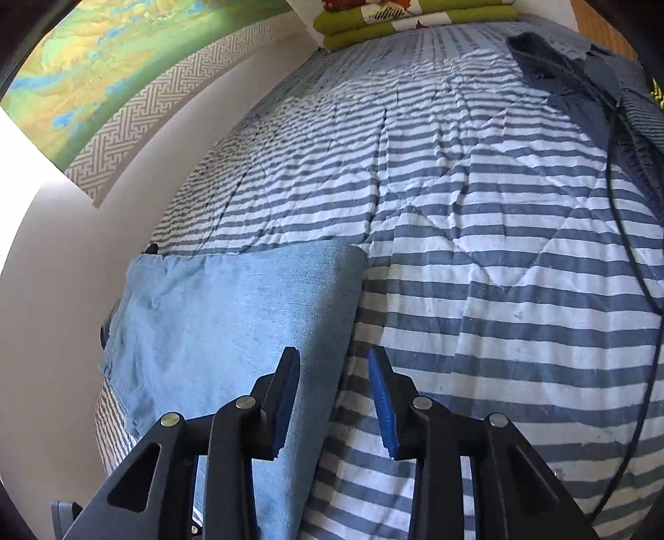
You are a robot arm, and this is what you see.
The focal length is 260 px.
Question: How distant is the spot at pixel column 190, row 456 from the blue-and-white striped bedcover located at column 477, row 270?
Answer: 17.2 cm

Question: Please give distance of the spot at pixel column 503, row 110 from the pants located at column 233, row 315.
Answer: 34.2 cm

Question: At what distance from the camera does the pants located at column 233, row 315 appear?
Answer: 20.3 cm

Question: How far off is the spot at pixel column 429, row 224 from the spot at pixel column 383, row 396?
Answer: 13.7 cm

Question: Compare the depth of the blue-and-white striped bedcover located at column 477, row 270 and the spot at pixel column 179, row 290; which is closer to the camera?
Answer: the blue-and-white striped bedcover located at column 477, row 270

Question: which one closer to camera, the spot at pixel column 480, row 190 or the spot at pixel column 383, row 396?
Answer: the spot at pixel column 383, row 396

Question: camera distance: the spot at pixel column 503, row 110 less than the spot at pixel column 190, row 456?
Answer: no

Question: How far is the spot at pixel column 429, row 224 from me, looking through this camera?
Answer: 17.8 cm

